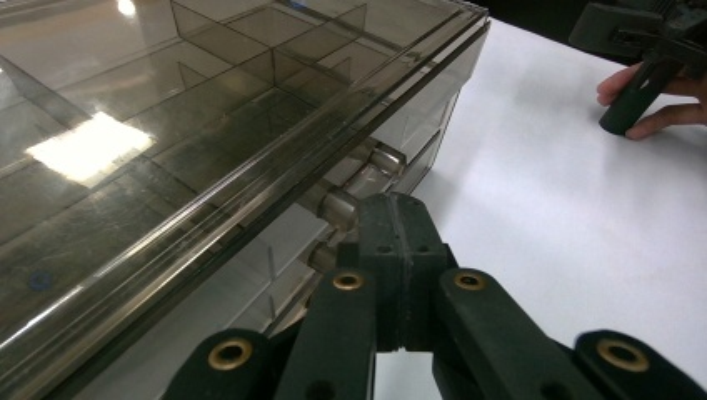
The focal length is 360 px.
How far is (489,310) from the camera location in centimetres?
6.3

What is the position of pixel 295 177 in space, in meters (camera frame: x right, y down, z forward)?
(-0.013, -0.005, 0.079)

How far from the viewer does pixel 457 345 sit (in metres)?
0.063

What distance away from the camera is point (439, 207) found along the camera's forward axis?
22.5 centimetres

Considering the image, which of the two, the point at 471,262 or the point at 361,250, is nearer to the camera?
the point at 361,250

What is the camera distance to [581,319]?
0.617ft

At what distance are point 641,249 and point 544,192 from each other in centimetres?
6.5

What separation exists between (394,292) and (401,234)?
1.4 centimetres

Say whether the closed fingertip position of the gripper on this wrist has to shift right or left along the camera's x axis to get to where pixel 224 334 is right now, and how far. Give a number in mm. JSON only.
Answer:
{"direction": "left", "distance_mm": 31}

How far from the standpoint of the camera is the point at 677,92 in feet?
0.957

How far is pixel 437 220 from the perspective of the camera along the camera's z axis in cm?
21.8

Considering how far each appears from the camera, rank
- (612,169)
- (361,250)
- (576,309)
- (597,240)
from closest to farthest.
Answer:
(361,250), (576,309), (597,240), (612,169)

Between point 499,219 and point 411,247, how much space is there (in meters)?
0.165

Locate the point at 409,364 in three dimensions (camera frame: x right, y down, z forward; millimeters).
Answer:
(25, 74, 162)

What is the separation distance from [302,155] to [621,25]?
22.8 centimetres

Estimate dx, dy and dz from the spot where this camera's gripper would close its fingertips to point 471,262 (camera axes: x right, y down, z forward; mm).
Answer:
(56, 27, 88)

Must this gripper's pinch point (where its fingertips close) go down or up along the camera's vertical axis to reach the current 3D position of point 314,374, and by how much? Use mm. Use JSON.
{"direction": "down", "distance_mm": 17}

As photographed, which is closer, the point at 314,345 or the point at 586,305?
the point at 314,345

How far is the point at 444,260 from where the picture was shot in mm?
78

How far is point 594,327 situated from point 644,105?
202mm

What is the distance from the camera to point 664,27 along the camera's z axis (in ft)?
0.670

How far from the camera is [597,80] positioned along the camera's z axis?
1.195ft

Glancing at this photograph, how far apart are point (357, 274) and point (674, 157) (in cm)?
34.7

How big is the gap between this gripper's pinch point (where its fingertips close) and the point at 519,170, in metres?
0.183

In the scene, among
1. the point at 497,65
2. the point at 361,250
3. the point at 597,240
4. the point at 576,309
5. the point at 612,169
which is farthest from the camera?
the point at 497,65

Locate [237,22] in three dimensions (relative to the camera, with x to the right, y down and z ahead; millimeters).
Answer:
(-71, -109, 221)
